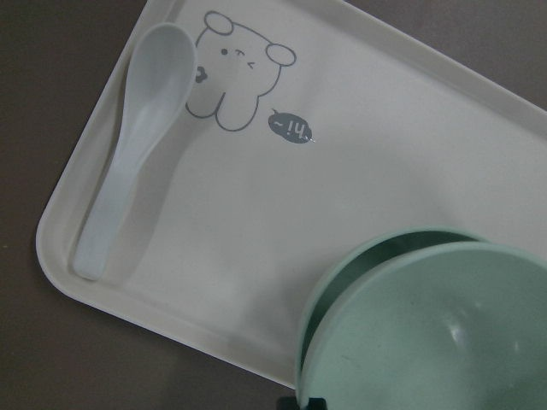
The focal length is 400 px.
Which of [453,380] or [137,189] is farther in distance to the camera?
[137,189]

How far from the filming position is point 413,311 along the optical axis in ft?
0.626

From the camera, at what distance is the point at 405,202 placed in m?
0.253

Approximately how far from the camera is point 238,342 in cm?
24.0

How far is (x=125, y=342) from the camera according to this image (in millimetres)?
232

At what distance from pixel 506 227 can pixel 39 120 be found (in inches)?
11.63

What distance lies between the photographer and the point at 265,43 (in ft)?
0.793

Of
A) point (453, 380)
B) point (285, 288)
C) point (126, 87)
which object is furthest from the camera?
point (285, 288)

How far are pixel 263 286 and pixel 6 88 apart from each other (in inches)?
7.32

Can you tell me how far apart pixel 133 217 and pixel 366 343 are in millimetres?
145

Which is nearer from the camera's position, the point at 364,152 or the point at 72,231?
the point at 72,231

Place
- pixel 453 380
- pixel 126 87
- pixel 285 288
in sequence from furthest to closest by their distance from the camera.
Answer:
pixel 285 288
pixel 126 87
pixel 453 380

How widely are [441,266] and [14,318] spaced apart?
0.754ft

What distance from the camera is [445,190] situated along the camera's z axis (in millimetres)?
257

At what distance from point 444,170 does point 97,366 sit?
0.800ft

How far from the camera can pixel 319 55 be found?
0.246 meters

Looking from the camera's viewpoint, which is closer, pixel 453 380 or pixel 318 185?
pixel 453 380

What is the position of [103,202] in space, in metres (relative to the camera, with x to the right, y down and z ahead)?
(-0.091, -0.002, 0.213)

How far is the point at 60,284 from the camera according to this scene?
217 mm

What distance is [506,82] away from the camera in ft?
0.864

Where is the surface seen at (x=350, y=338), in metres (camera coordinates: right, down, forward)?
(0.036, 0.061, 0.186)

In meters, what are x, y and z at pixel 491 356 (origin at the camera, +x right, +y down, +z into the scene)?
(0.105, 0.072, 0.192)

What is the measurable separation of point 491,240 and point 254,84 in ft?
0.601
